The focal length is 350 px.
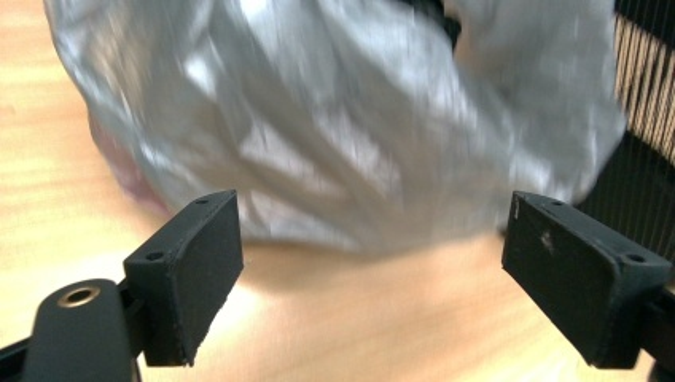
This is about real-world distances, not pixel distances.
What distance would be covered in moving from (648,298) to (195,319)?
8.9 cm

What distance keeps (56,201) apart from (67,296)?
17.7 centimetres

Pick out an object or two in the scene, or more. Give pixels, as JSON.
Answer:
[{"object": "bag", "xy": [335, 120]}]

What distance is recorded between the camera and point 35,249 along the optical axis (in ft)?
0.59

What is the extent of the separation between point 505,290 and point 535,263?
149mm

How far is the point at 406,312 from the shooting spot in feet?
0.64

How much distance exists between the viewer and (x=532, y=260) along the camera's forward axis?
0.280 ft

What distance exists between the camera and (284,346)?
17.4 cm

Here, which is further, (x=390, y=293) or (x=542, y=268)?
(x=390, y=293)

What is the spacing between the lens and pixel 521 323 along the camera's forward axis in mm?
203

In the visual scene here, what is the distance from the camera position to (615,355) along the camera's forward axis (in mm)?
66

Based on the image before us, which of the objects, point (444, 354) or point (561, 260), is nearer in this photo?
point (561, 260)

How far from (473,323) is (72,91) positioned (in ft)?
1.03

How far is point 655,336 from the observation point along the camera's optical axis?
6.2 cm

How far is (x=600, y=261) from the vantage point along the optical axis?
66 mm

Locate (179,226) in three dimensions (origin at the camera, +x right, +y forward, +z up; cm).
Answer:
(-3.6, 7.8, -0.8)

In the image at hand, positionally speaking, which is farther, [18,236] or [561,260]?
[18,236]

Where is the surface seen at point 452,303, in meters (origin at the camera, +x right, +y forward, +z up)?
(0.069, 0.204, -0.067)
